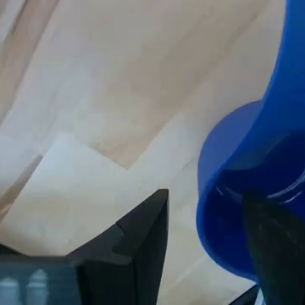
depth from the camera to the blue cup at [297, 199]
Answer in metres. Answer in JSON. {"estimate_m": 0.153}
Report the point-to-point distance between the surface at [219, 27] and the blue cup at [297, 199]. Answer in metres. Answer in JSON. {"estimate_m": 0.106}
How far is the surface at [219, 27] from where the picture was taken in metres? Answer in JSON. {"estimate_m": 0.130}
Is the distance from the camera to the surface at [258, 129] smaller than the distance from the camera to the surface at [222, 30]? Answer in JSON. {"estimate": true}
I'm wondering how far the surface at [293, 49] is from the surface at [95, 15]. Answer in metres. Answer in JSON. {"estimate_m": 0.092}
